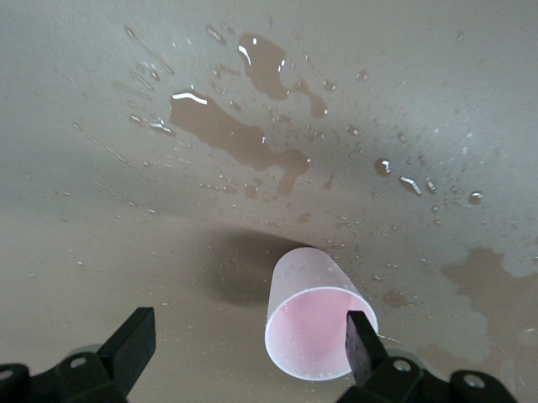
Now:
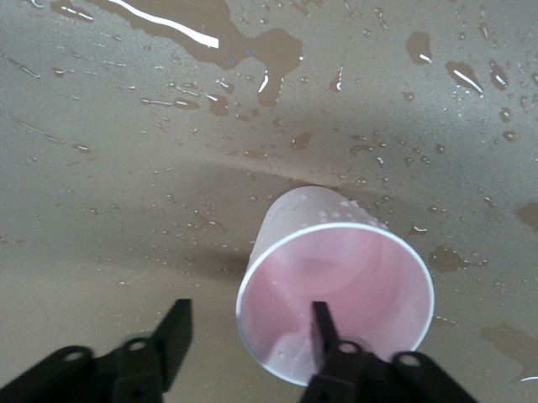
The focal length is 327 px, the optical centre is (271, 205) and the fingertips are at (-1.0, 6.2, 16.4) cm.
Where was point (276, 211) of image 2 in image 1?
[287, 268]
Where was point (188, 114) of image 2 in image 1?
[230, 196]
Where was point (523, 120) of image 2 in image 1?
[446, 213]
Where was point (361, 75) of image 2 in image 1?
[345, 180]
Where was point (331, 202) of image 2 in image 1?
[322, 267]
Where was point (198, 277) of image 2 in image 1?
[223, 303]
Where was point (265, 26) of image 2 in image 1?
[286, 147]
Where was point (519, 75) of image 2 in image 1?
[442, 187]
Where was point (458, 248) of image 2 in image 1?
[404, 291]
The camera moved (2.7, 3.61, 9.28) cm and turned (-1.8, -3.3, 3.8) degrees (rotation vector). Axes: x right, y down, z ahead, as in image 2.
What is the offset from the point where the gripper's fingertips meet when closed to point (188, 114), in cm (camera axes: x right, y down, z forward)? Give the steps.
Match in image 1: (230, 196)
Lens distortion: small
With the camera's turn undone = (230, 196) rotated by (1.8, 3.3, -3.8) degrees = (248, 188)
Disparity in y = 188 − 114 = 74 px
Pixels from centre = 188 − 205 = -17 px
Depth = (focal length × move down − pixels from centre × move ahead) / disparity = (327 × 3.61 − (-17) × 9.28) / 74 = (1180.47 − (-157.76)) / 74 = 1338.23 / 74 = 18.1 cm
Right of the camera = (x − centre x) × depth / focal length = (188 − 271) × 18.1 / 327 = -4.6 cm
Down from the camera = (y − centre y) × depth / focal length = (114 − 205) × 18.1 / 327 = -5.0 cm
Offset = (right, down, depth) − fingertips = (-4.6, -5.0, 18.1) − (-1.0, 6.2, 16.4) = (-3.6, -11.2, 1.7) cm
Between the fingers? no
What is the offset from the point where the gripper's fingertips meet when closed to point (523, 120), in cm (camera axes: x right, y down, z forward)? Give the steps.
Match in image 1: (446, 213)
Lens distortion: small
With the camera's turn undone = (446, 213) rotated by (1.8, 3.3, -3.8) degrees = (471, 190)
Disparity in y = 190 − 120 = 70 px
Pixels from centre = 190 − 205 = -15 px
Depth = (focal length × move down − pixels from centre × move ahead) / disparity = (327 × 3.61 − (-15) × 9.28) / 70 = (1180.47 − (-139.2)) / 70 = 1319.67 / 70 = 18.9 cm
Right of the camera ≈ 14.7 cm
Down from the camera ≈ -5.0 cm
Offset = (right, down, depth) − fingertips = (14.7, -5.0, 18.9) − (-1.0, 6.2, 16.4) = (15.7, -11.2, 2.5) cm
Between the fingers? no
